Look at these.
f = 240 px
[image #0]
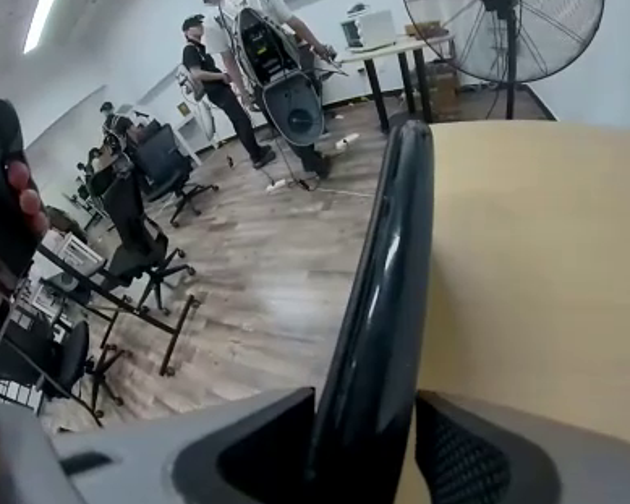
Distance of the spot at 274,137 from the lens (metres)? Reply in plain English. Depth: 3.32 meters.
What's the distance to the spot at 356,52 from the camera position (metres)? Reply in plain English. It's 1.68 meters away.
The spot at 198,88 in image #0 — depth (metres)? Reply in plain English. Its depth is about 2.38 meters.
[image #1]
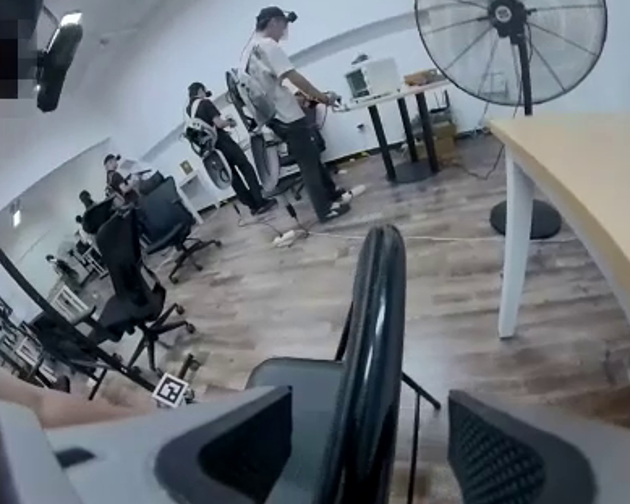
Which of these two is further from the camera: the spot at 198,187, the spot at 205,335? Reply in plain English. The farther one is the spot at 198,187.
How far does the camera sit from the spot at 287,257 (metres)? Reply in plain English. 1.96 meters or so.
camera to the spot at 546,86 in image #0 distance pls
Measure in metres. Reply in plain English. Around 1.37 meters.
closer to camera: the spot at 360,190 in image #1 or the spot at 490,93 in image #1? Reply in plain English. The nearer one is the spot at 490,93 in image #1.
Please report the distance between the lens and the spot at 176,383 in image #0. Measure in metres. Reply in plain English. That's 1.41 meters.
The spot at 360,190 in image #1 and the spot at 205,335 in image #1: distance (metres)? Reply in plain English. My estimate is 1.83 meters.
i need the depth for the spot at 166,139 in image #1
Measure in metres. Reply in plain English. It's roughly 3.87 meters from the lens.
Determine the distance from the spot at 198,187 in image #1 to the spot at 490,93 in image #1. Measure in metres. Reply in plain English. About 4.57 meters, straight-line.
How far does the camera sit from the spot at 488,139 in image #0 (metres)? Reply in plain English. Maybe 0.40 meters.
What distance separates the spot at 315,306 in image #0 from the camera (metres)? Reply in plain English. I'd say 1.29 meters.
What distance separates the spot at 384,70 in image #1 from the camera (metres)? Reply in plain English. That's 1.63 meters.
